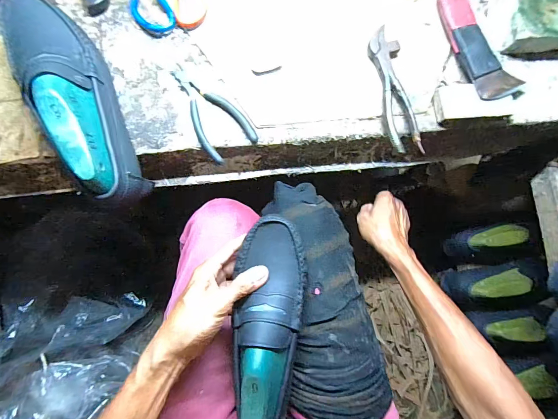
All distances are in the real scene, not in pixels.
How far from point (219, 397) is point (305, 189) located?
12.31 inches

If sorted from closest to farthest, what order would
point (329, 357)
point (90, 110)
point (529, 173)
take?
point (90, 110) < point (329, 357) < point (529, 173)

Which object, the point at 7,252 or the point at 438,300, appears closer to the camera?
the point at 438,300

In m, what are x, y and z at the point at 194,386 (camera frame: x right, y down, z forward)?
(-0.112, 0.234, 0.401)

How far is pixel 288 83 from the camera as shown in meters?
0.43

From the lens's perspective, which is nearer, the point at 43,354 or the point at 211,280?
the point at 211,280

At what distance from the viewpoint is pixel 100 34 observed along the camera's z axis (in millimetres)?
422

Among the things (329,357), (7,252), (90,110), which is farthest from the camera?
(7,252)

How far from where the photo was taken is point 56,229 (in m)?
0.85

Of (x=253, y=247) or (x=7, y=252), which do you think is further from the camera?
(x=7, y=252)

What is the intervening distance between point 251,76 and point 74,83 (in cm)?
21.6

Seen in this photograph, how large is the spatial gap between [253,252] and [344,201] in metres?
0.65

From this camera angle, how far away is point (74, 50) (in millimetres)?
361

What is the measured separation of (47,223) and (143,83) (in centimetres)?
65.0

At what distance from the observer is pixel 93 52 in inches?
14.86

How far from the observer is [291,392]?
1.338 feet

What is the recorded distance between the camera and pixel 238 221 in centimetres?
45.3

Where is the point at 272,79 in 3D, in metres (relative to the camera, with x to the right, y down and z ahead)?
(-0.009, -0.186, 0.435)

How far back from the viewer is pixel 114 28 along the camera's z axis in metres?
0.43

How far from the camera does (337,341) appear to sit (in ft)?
1.31

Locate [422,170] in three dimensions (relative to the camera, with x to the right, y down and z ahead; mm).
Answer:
(324, -89, 686)

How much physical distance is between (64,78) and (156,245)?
673 millimetres

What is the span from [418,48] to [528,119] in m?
0.19
